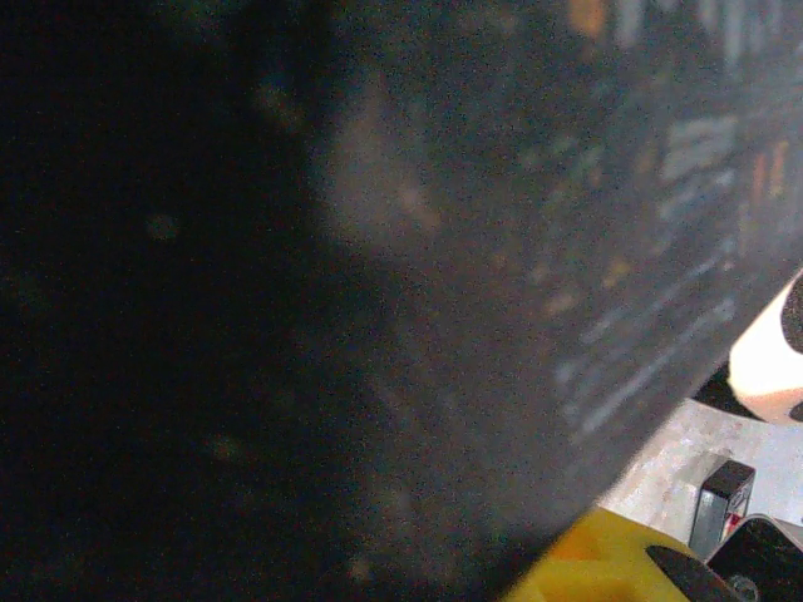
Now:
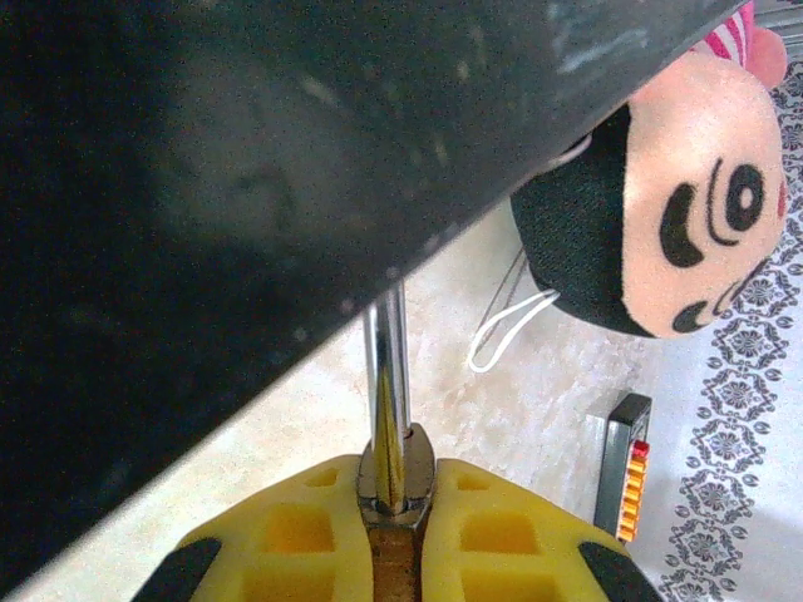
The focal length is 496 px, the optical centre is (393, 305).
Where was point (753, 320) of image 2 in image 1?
out of view
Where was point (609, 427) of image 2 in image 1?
[702, 496]
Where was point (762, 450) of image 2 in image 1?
out of view
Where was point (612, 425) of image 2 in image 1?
[706, 496]
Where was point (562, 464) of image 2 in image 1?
hidden
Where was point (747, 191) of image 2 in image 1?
out of view
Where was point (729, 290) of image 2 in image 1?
out of view
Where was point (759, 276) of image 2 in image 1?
out of view
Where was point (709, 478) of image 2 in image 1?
out of view
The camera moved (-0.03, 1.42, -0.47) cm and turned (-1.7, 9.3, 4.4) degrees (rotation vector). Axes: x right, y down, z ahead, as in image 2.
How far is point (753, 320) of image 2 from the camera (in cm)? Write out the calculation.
Same point in image 1: out of view, so can't triangulate
Depth by eye ~ 55.6 cm
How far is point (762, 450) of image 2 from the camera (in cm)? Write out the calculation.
Same point in image 1: out of view, so can't triangulate
Depth by eye ~ 53.6 cm
